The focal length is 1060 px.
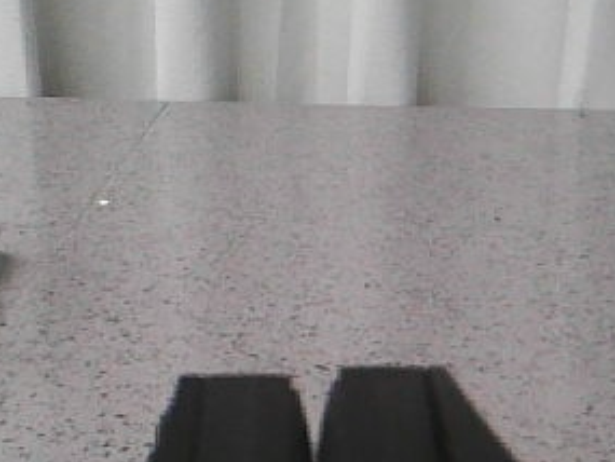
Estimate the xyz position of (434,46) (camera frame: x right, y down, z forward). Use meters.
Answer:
(0.087, -0.126, 0.718)

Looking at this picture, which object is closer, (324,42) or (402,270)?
(402,270)

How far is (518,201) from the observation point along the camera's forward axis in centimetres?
54.4

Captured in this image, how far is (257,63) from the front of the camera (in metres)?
0.731

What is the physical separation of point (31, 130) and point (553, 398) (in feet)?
1.307

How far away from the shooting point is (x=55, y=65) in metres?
0.737

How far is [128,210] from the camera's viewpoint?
20.48 inches

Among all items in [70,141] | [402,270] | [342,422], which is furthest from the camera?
[70,141]

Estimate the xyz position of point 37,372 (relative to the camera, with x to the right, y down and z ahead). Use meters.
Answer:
(-0.094, 0.049, 0.372)

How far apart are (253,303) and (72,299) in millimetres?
73

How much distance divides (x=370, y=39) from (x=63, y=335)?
0.375m

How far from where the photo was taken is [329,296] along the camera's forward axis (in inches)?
17.08

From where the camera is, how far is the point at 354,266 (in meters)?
0.462

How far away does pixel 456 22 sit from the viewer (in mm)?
714

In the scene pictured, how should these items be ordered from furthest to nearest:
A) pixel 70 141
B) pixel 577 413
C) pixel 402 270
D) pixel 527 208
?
1. pixel 70 141
2. pixel 527 208
3. pixel 402 270
4. pixel 577 413

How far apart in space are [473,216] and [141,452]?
0.247 m

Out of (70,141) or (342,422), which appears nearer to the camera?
(342,422)

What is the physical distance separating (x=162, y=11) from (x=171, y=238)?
0.872 ft

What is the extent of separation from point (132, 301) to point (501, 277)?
0.510ft

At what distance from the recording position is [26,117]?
0.675 metres

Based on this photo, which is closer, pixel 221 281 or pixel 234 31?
pixel 221 281

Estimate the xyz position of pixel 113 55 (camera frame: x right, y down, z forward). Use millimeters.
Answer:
(-137, -124, 738)

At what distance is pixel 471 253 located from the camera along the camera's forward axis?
0.480 meters
